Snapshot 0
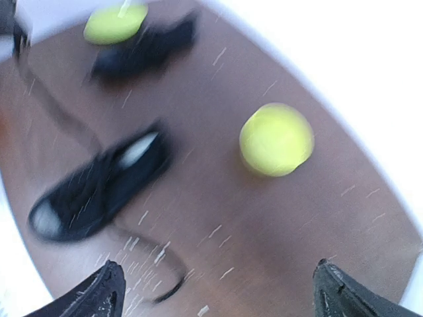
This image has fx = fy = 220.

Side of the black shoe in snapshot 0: left.
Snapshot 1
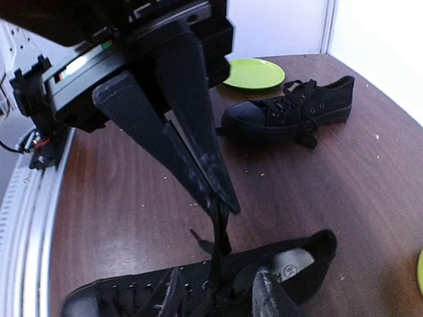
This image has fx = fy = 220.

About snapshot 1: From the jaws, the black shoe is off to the right as seen in the photo.
